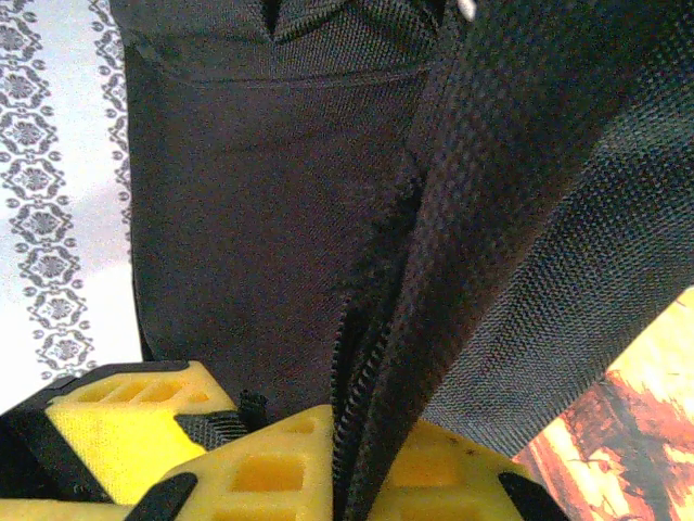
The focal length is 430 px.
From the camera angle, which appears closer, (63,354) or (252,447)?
(252,447)

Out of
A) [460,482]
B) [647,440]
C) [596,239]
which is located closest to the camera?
[460,482]

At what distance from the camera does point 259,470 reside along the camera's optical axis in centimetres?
7.1

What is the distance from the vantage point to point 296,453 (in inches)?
2.78

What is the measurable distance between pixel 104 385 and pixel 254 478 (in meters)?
0.078

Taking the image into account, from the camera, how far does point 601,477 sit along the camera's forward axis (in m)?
0.147

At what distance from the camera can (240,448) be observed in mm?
71

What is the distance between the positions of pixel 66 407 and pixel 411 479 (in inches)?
3.94

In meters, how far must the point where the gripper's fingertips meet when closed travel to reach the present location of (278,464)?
0.025

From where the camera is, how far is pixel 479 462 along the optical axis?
6.6 centimetres

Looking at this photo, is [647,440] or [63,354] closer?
[647,440]

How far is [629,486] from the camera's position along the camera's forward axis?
14.0cm

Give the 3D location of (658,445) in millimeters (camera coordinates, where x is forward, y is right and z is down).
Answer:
(129, 95, 55)

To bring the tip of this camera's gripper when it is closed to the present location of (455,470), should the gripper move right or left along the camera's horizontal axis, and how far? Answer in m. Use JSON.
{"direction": "right", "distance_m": 0.017}

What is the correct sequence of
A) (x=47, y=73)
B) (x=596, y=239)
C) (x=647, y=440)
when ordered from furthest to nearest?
(x=47, y=73) → (x=647, y=440) → (x=596, y=239)

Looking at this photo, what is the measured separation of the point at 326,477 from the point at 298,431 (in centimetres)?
1.6

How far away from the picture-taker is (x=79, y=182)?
59.7 cm

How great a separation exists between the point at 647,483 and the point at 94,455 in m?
0.168

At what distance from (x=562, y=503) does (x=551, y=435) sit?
0.091 feet

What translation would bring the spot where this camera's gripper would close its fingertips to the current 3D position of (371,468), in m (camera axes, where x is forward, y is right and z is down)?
(-0.029, 0.003, -0.005)

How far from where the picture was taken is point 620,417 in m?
0.136

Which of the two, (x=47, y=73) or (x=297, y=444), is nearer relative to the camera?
(x=297, y=444)

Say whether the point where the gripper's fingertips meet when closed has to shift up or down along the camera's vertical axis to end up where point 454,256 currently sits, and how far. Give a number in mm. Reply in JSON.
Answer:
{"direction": "up", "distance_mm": 36}

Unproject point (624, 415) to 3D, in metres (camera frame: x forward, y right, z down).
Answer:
(0.135, 0.089, 0.048)

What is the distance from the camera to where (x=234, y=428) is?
0.330 feet

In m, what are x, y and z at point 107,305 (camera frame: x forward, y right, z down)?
(0.626, -0.354, 0.060)
